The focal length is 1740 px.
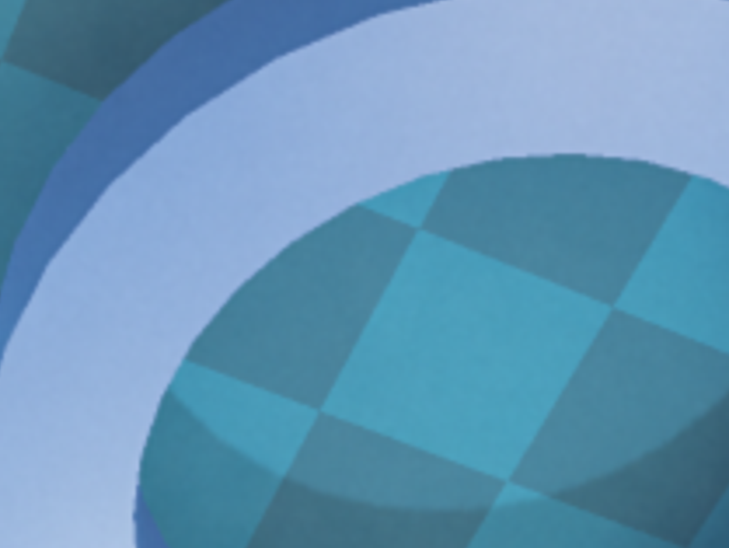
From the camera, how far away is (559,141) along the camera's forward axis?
0.158m

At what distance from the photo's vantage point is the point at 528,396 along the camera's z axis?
0.196m

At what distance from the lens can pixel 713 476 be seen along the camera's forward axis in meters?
0.204

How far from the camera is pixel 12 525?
0.166 metres

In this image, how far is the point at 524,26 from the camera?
153 mm

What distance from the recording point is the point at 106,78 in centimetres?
17.4
